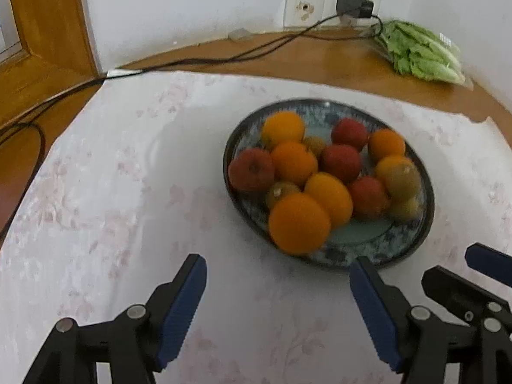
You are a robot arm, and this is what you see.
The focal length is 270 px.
> Which one is more distant from the lens: the round orange fruit at pixel [298, 223] or the patterned plate at pixel [387, 241]?
patterned plate
> How wide should I open the fingers to get around the round orange fruit at pixel [298, 223]? In cm, please. Just the number.
3.5
> Give an estimate of the distance between the round orange fruit at pixel [298, 223] and the patterned plate at pixel [387, 241]. In cm, please. Just the number.
8.0
